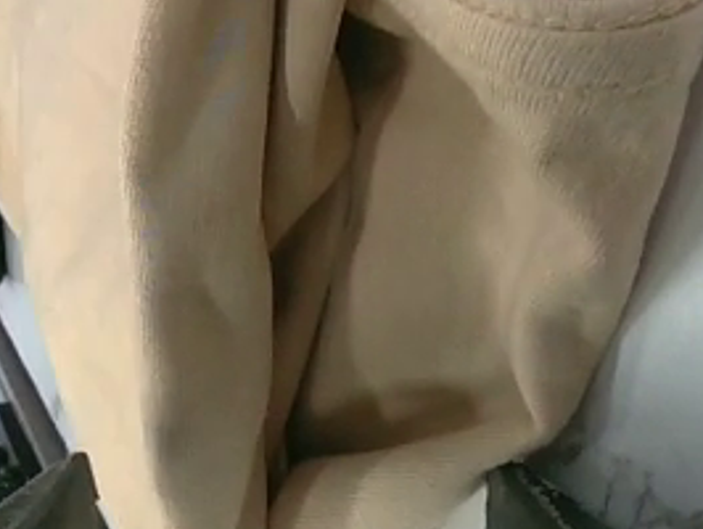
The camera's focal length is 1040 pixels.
[INFO] 3D dist the surface at 360,466 to the surface at 558,421 (metres): 0.03
[INFO] estimated depth of the surface at 553,390 (metres): 0.13
[INFO] the surface at 202,358/the surface at 569,19 farther from lens: surface at 202,358
[INFO] the surface at 558,421 camera range (metres): 0.13
